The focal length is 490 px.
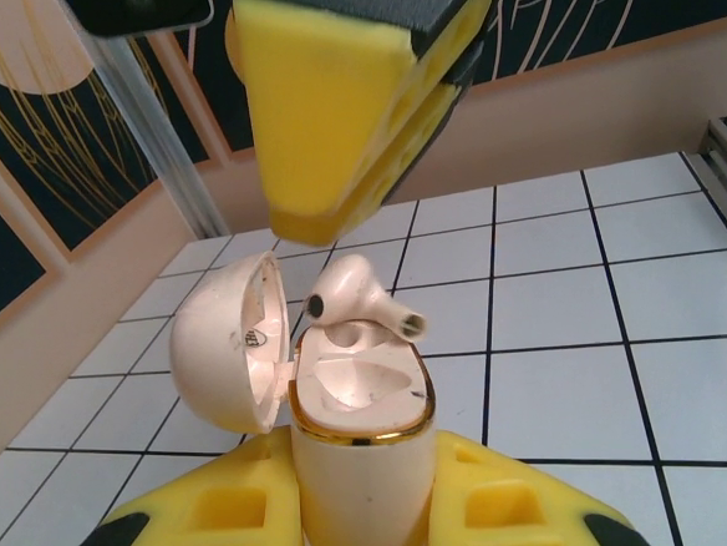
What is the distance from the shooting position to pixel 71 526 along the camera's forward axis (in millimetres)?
390

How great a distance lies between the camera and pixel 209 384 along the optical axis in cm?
6.6

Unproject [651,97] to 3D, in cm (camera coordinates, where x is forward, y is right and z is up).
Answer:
(58.9, 34.0, 20.6)

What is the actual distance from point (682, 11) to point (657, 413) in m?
0.456

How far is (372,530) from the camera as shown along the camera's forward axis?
0.068 m

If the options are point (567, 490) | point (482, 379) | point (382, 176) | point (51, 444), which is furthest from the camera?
point (51, 444)

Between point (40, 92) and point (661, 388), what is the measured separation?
0.727m

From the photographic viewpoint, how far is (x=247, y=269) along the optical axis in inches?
3.17

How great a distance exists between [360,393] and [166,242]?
760 mm

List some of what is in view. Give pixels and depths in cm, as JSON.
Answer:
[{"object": "earbud", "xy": [352, 298], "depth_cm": 9.5}, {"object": "charging case", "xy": [359, 479], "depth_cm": 6.5}, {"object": "tabletop", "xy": [576, 392], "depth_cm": 34.5}]

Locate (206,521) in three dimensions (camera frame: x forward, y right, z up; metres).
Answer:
(0.067, -0.022, -0.034)

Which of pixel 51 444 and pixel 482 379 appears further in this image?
pixel 51 444

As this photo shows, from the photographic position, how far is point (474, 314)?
1.458ft

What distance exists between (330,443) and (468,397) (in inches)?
12.83

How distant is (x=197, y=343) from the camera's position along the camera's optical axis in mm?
65

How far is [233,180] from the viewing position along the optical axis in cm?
79.2

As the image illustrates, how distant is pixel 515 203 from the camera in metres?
0.577
